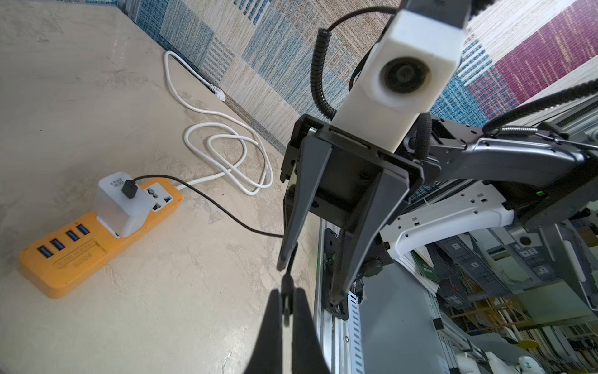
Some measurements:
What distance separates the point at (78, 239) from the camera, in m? The point at (78, 239) sits about 0.214 m away.
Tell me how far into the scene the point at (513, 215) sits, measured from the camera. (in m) It's 0.316 m away.
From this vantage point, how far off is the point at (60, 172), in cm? Its depth is about 25.9 cm.
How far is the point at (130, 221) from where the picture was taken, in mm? Its depth is about 222 mm.
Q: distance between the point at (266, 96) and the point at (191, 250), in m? About 0.454 m.
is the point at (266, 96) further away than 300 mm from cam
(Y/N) Y
